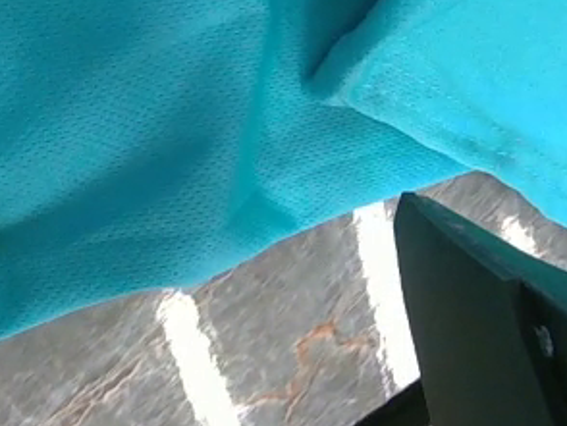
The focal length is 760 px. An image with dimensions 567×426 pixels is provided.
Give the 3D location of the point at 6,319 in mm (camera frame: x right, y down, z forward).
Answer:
(-56, 22, 150)

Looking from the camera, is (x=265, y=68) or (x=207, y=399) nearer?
(x=265, y=68)

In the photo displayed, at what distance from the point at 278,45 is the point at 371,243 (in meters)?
0.074

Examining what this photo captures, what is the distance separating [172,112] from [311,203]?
4.4 cm

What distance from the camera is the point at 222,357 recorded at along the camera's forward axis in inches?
7.94

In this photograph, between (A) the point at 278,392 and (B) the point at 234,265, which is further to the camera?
(A) the point at 278,392

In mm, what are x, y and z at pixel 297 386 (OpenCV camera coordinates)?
(3, 48, 221)

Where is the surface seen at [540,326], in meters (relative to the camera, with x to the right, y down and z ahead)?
(0.030, 0.013, 0.095)

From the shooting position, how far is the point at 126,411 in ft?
0.626

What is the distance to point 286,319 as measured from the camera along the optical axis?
209 mm

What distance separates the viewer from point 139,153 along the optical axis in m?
0.154

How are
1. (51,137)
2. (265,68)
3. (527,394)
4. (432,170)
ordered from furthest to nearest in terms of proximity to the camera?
(432,170), (265,68), (51,137), (527,394)

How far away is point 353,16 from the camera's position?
0.167 meters

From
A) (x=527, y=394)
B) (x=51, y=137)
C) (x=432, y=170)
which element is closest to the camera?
(x=527, y=394)

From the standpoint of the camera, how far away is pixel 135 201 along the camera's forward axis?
156 millimetres

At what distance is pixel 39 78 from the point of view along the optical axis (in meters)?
0.136

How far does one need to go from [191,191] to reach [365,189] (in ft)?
0.159

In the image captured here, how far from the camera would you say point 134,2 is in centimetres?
14.0

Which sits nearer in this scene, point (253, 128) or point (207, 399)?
point (253, 128)

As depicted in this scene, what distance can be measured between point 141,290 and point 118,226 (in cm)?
1.5

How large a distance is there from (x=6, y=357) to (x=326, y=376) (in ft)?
0.315

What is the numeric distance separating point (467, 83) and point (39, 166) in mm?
106

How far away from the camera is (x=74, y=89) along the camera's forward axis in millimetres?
140
